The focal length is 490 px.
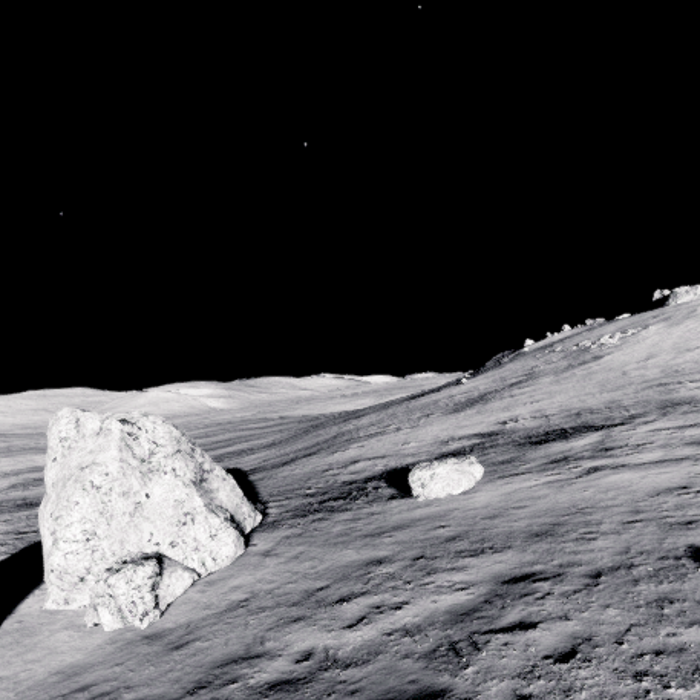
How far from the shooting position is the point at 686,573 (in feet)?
28.7

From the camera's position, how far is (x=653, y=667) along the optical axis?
20.9 feet

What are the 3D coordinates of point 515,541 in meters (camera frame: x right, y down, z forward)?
(4.08, 4.80, 11.72)

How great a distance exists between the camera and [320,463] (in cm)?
3123

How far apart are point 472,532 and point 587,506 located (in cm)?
335

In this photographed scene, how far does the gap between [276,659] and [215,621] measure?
11.1 ft

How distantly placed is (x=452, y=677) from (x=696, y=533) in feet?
23.1

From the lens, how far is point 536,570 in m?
9.92

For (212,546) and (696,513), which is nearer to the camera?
(696,513)

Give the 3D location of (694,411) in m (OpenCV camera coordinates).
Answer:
(16.33, 3.08, 23.25)

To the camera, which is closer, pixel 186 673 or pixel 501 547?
pixel 186 673

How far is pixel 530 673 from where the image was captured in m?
6.65

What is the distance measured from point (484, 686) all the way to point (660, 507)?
8.39 metres

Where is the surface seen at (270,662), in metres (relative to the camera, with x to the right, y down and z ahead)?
(-1.52, 5.97, 8.71)

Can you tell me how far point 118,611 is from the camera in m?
12.0

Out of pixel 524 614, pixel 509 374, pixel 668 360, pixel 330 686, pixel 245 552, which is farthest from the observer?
pixel 509 374

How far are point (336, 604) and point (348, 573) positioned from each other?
1.60 metres

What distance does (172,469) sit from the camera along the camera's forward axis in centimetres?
1506

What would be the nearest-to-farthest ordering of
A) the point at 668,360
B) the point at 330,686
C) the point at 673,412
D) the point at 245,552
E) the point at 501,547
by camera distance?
the point at 330,686 < the point at 501,547 < the point at 245,552 < the point at 673,412 < the point at 668,360

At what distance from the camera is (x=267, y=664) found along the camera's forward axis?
8.68m

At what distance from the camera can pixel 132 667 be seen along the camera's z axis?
33.4 ft

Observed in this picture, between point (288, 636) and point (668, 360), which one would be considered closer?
point (288, 636)

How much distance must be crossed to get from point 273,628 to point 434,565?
3.95 metres
